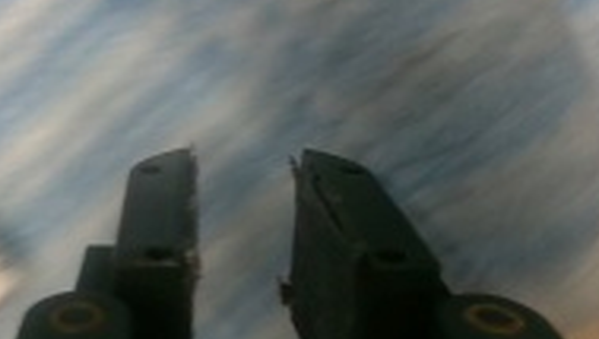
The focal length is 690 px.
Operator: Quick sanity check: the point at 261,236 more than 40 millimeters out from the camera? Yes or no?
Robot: Yes.
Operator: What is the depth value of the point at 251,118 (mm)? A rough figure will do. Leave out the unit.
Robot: 124
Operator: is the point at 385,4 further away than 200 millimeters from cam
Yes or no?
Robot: No.
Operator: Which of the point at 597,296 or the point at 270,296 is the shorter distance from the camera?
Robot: point at 270,296
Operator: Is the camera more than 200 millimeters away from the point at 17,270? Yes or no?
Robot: No.
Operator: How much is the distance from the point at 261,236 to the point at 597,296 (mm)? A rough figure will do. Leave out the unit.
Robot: 66
